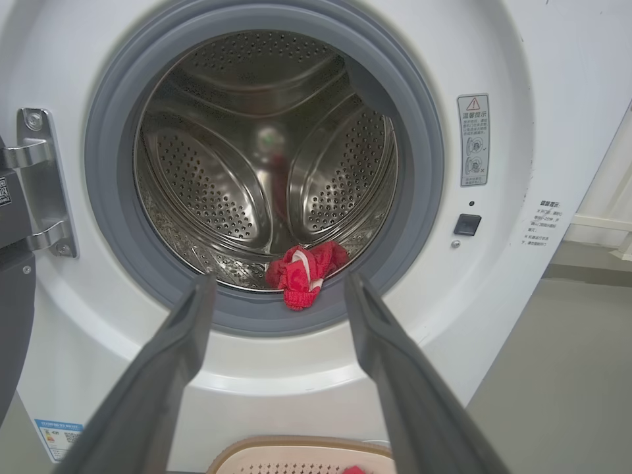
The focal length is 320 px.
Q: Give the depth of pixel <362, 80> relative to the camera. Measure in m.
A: roughly 0.292 metres
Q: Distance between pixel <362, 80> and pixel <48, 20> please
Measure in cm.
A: roughly 25.4 centimetres
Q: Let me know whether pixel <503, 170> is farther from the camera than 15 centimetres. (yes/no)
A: yes
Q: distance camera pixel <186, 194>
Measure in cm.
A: roughly 60.4 centimetres
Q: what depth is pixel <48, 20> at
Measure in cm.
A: roughly 19.8 centimetres
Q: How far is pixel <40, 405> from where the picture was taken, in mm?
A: roughly 358 millimetres
